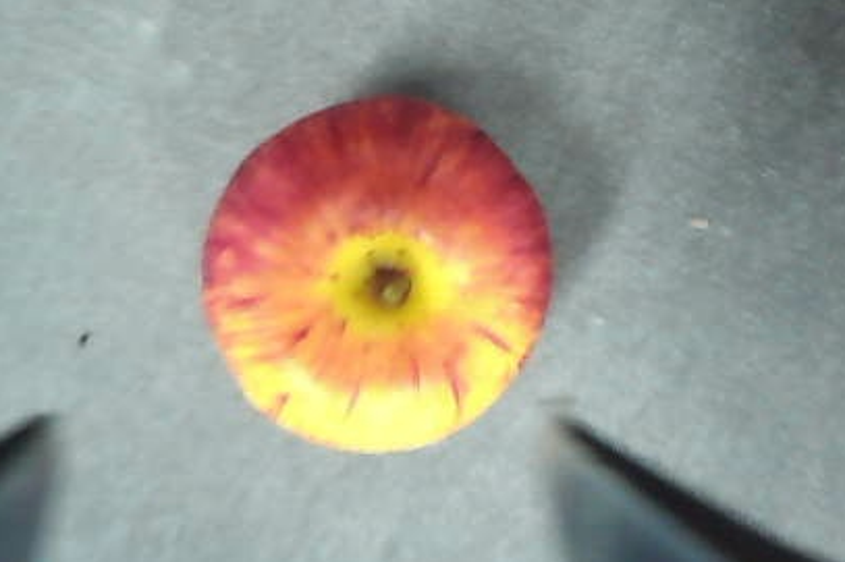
(1) Give me the width of the apple, please. (in centimeters) No need to be exact. Reply in plain English.
Solution: Around 7 centimetres, I'd say.
(2) What's the z-distance of the apple from the camera, in centimeters? No need to be exact. Reply in plain English.
Solution: Around 18 centimetres.
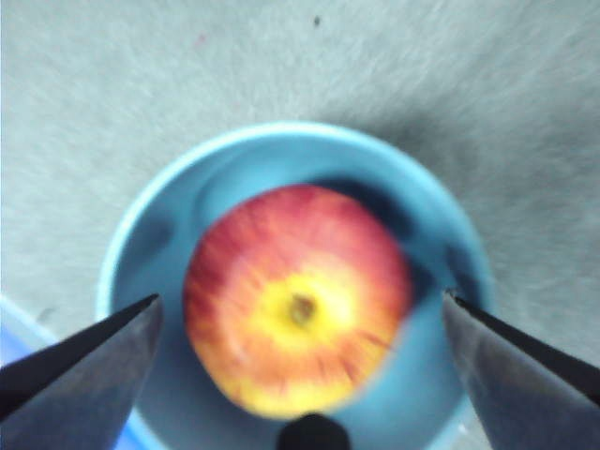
(3) What's the z-distance of the blue bowl at (415, 405) from the camera, in centimeters? No need to be exact. Reply in plain English.
Solution: Around 14 centimetres.
